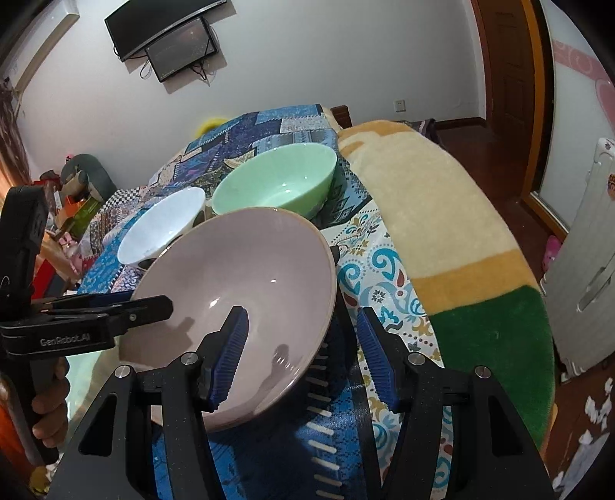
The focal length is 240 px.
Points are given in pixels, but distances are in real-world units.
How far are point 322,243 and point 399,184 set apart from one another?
11.1cm

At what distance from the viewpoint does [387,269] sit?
0.149 metres

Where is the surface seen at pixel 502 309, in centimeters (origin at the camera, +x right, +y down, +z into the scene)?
(12.2, 3.3, 10.2)

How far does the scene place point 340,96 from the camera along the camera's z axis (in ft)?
4.085

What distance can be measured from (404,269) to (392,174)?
0.338 feet

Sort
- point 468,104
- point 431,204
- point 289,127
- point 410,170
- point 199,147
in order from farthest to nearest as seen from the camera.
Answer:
1. point 468,104
2. point 199,147
3. point 289,127
4. point 410,170
5. point 431,204

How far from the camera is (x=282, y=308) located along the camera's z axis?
15.9 cm

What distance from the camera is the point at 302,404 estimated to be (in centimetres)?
11.0

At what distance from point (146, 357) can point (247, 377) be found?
7.5cm

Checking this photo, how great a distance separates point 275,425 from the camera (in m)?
0.104

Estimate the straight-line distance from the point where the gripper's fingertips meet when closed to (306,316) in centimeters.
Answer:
1.0

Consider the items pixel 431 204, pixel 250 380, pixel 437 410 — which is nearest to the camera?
pixel 437 410

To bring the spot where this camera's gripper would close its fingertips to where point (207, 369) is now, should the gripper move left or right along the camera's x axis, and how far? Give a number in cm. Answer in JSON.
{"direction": "left", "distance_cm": 3.3}

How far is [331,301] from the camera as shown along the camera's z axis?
0.107 metres

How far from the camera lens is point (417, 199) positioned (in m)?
0.174

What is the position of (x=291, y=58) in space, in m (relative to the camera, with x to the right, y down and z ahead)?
(-0.058, -1.147, 1.033)

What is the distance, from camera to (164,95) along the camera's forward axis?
1028mm

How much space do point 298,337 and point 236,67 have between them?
4.884 feet

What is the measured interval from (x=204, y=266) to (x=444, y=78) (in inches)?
77.64

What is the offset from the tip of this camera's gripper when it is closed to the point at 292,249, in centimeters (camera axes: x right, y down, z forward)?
(-0.7, -4.1, 3.0)

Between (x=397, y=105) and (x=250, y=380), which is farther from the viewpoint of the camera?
(x=397, y=105)

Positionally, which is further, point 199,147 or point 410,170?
point 199,147

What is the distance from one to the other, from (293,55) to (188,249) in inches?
56.18

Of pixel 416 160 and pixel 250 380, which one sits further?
pixel 416 160

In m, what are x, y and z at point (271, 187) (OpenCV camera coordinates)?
(-0.038, -0.089, 0.299)

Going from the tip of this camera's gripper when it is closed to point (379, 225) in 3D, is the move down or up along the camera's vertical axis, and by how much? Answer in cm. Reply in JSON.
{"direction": "up", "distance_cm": 6.0}

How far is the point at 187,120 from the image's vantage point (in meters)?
1.188
